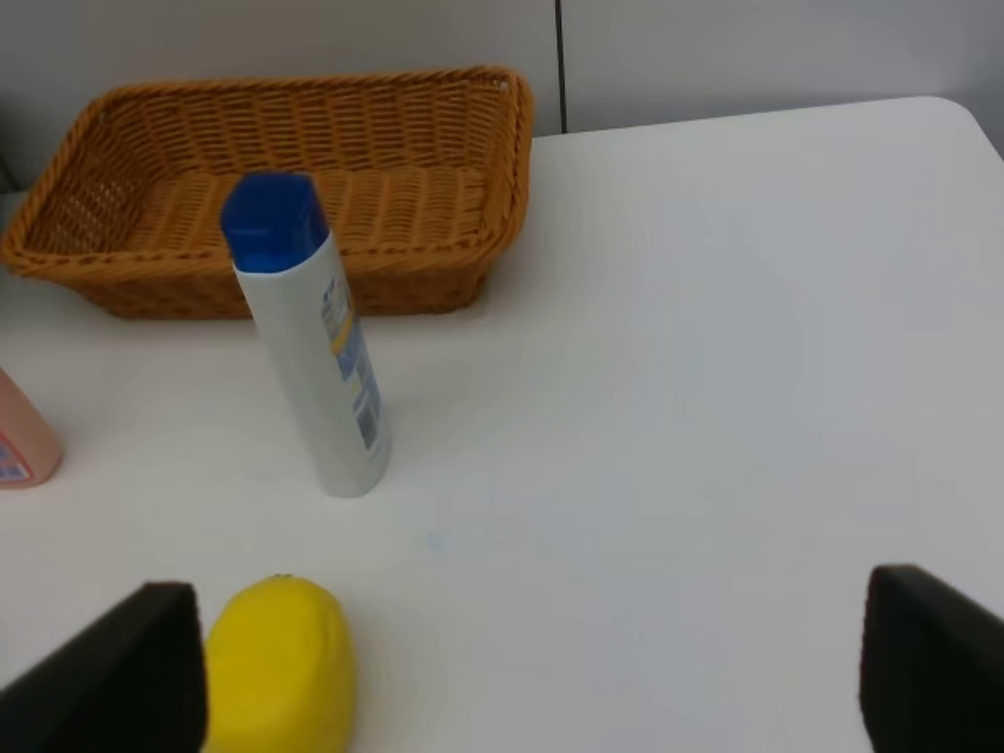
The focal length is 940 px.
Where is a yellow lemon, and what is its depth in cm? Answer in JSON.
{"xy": [283, 665], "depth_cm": 35.7}
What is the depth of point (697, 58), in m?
0.65
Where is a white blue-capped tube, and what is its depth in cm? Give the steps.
Location: (314, 345)
Edge pixels: (266, 347), (357, 317)
Size in the image = √((357 − 266)² + (347 − 317)²) = 96 px
Physical size ≈ 4.2 cm
Depth = focal length × physical size / size in the image = 940 × 4.2 / 96 = 41.1 cm
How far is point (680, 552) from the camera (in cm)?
43.1
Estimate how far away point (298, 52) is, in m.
0.66
